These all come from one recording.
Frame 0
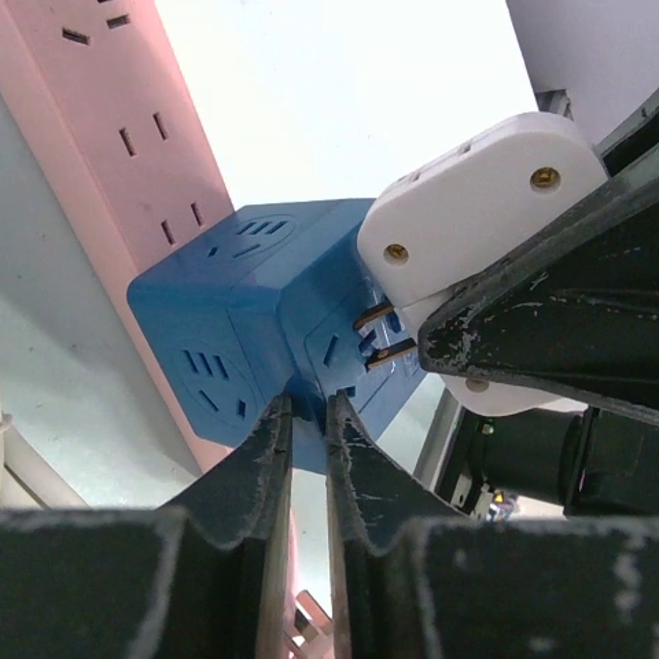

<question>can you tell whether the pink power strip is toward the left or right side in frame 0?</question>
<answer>Left</answer>
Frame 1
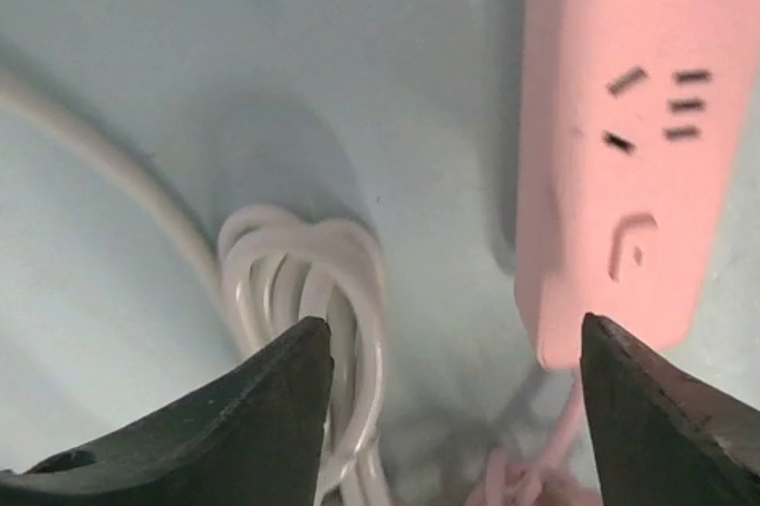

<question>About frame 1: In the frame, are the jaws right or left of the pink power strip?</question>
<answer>Left</answer>
